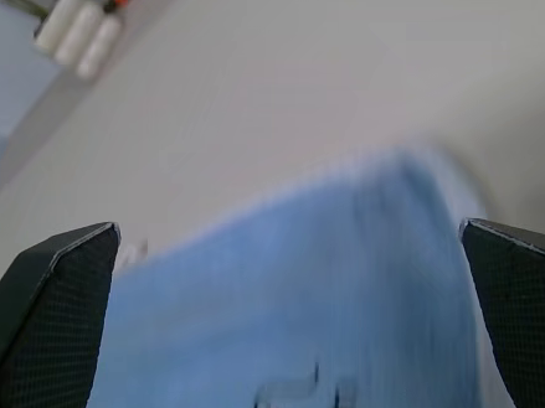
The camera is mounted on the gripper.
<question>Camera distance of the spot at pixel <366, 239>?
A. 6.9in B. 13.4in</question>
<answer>A</answer>
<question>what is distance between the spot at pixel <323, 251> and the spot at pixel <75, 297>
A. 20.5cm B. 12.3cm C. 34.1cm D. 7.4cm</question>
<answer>B</answer>
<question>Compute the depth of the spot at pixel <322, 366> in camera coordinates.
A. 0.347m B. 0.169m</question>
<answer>B</answer>
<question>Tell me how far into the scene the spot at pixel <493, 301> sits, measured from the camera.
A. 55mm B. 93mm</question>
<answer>B</answer>
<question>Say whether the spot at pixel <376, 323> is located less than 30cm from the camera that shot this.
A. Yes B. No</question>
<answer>A</answer>
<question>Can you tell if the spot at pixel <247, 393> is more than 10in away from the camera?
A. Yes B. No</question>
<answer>B</answer>
